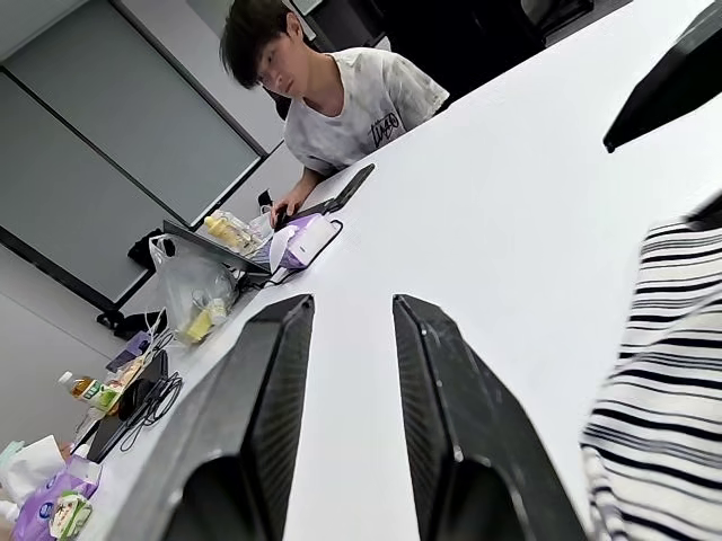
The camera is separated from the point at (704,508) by 11.1 cm.
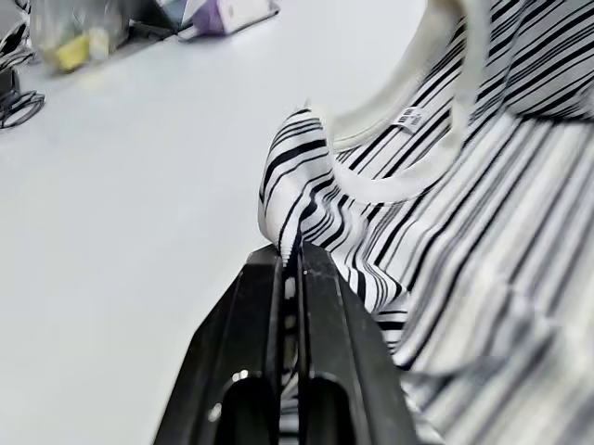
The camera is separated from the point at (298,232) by 8.7 cm.
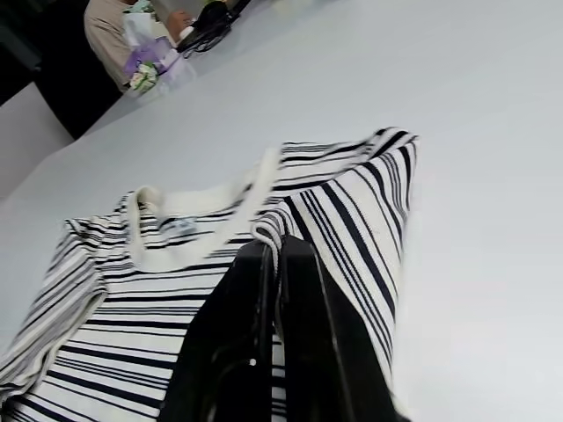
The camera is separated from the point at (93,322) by 19.1 cm.
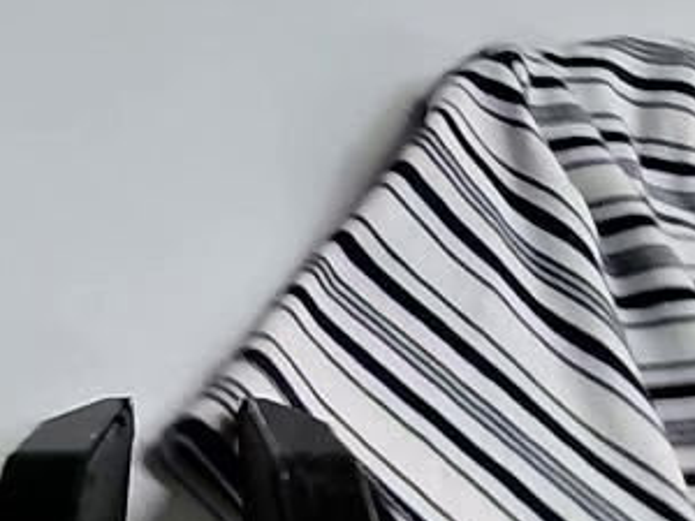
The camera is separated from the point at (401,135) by 19.1 cm.
